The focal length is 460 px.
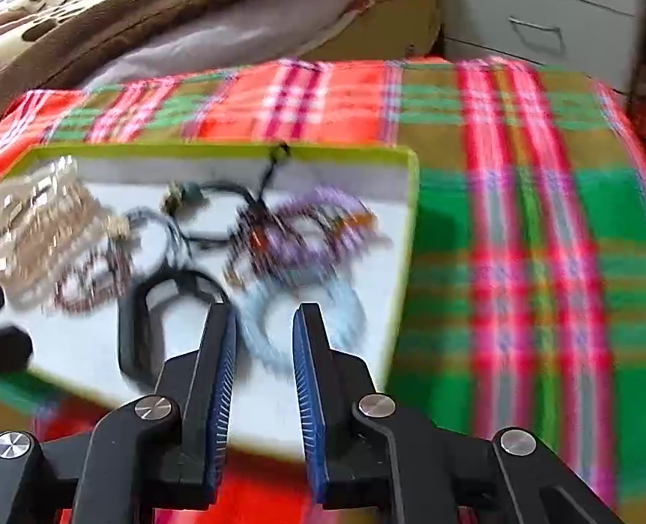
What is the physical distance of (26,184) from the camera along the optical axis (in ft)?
0.81

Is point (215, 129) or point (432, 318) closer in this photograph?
point (432, 318)

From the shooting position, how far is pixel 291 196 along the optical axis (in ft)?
0.84

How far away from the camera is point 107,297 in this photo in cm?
22.7

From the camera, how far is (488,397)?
17.1cm

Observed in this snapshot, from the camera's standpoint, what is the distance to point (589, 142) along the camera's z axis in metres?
0.25

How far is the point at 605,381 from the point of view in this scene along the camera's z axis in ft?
0.54

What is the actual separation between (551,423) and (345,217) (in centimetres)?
13.6

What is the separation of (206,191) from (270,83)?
0.11 meters

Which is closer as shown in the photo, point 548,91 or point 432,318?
point 432,318

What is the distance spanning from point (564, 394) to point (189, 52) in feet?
1.80

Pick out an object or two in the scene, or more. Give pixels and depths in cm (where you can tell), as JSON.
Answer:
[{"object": "brown blanket", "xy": [129, 1], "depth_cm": 52.0}, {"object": "blue bracelet", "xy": [347, 312]}]

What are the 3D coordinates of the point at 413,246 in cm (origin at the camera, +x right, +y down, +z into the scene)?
(4.5, -0.7, 22.6)

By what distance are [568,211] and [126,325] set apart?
0.23 meters

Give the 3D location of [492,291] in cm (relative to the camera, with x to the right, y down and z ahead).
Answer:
(7.8, 1.5, 20.1)

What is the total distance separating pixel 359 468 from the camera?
7.4 centimetres

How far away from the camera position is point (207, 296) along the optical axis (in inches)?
8.44

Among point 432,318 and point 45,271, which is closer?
point 432,318
